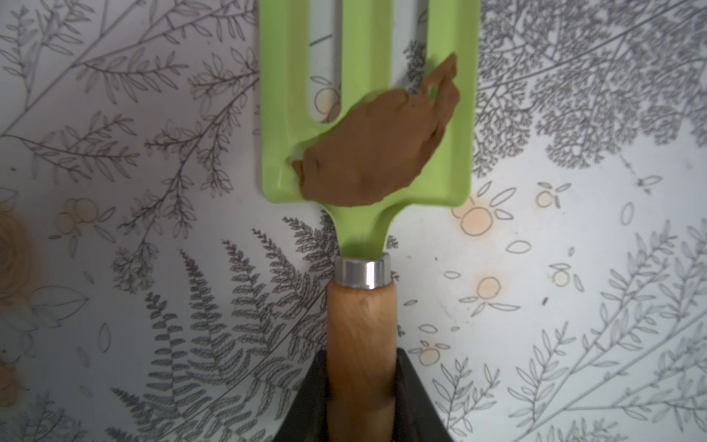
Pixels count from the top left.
The range from the camera to the spot at pixel (x=563, y=255) is 0.091 m.
The real-world distance between the green hand trowel located at (x=361, y=225) and the spot at pixel (x=562, y=309) is approximately 0.082 m.
Depth-wise, of the spot at pixel (x=410, y=387) and the spot at pixel (x=562, y=309), the nearer is the spot at pixel (x=410, y=387).
From the viewpoint of this photo, the spot at pixel (x=386, y=365) is 0.076 m away.
The camera is separated from the green hand trowel located at (x=361, y=225) by 0.081 m.
The spot at pixel (x=386, y=365) lies at a distance from the spot at pixel (x=563, y=255) of about 0.074 m.
Relative to the camera, the spot at pixel (x=467, y=221) sits at a depth of 0.091 m.
